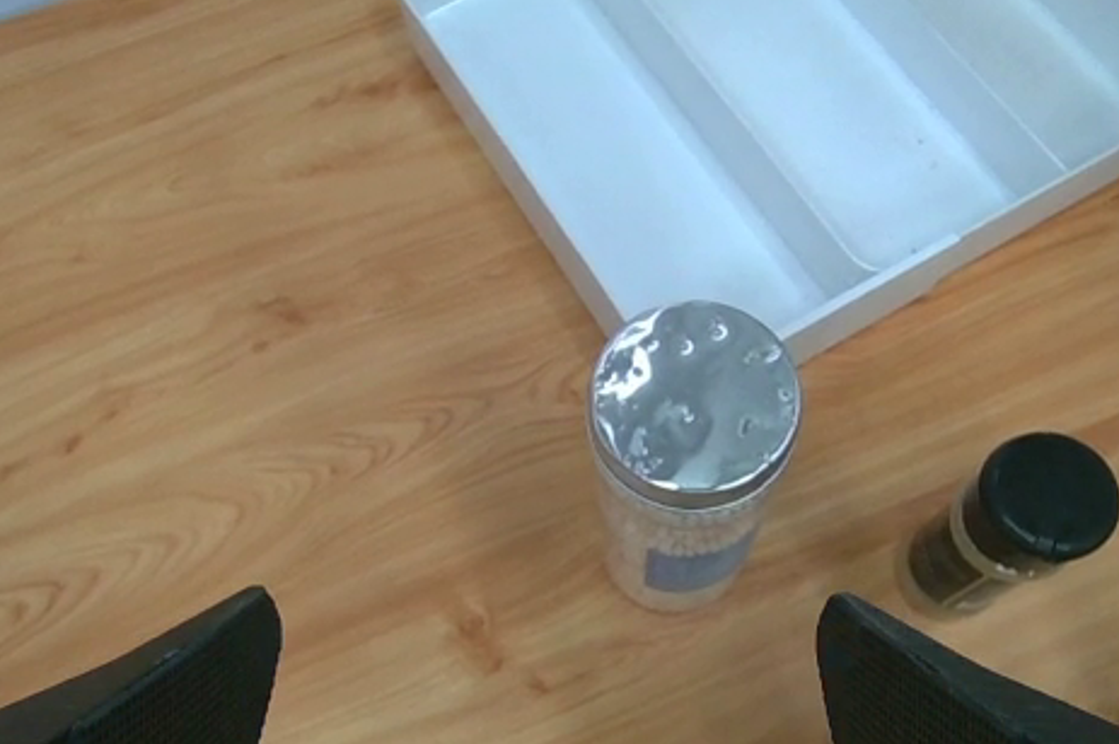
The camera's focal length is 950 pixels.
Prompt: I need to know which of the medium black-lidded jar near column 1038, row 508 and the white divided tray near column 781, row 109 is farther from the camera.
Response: The white divided tray

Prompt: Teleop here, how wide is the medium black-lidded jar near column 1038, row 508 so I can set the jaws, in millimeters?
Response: 38 millimeters

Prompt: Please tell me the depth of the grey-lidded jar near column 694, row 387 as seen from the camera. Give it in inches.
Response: 9.9 inches

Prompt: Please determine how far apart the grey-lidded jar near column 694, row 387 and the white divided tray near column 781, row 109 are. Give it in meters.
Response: 0.262 meters

